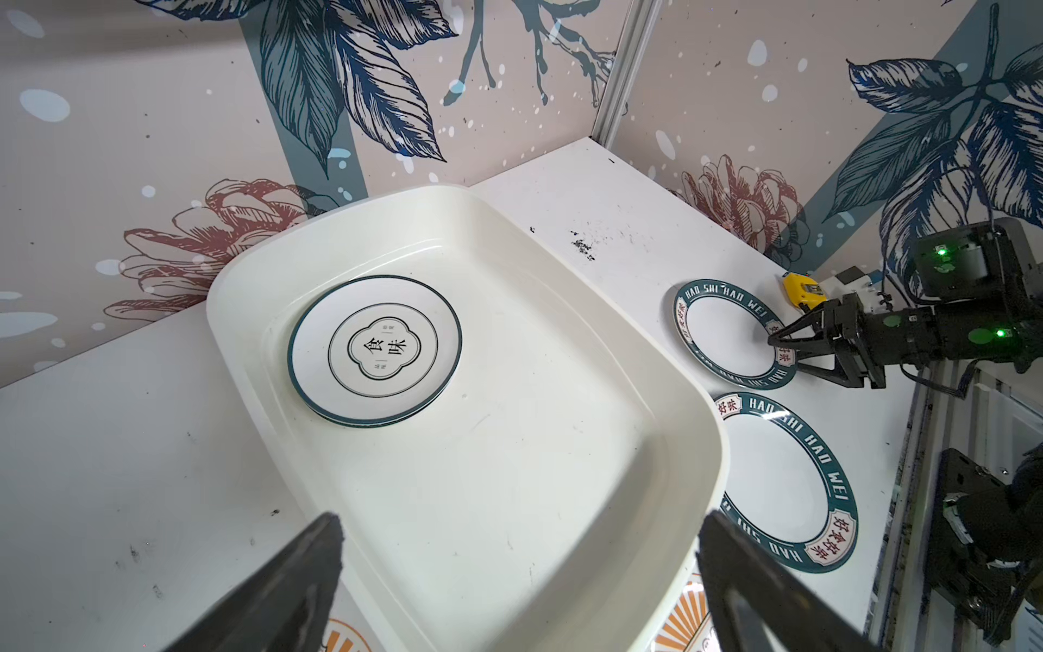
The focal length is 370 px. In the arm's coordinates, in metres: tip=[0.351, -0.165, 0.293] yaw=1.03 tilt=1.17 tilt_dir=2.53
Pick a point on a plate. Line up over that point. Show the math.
Plate: at (375, 340)
Spot straight below the gripper: (470, 608)
Offset right in the picture ≈ -0.126 m
Offset up in the picture ≈ 0.227 m
Picture right, in the arm's axes = (cos(yaw), sin(yaw)) = (cos(1.03), sin(1.03)) = (0.515, 0.857)
Picture up, in the arm's axes = (-sin(yaw), cos(yaw)) = (-0.857, 0.515)
Move = offset right * picture right + offset up * picture up = -0.126 * (0.515, 0.857) + 0.227 * (-0.857, 0.515) = (-0.259, 0.009) m
New position = tip + move = (0.351, -0.165) + (-0.259, 0.009) = (0.092, -0.156) m
Distance to move = sqrt((-0.259)^2 + 0.009^2) = 0.259 m
Lined up to begin with (within 0.02 m)? 0.259 >= 0.02, so no
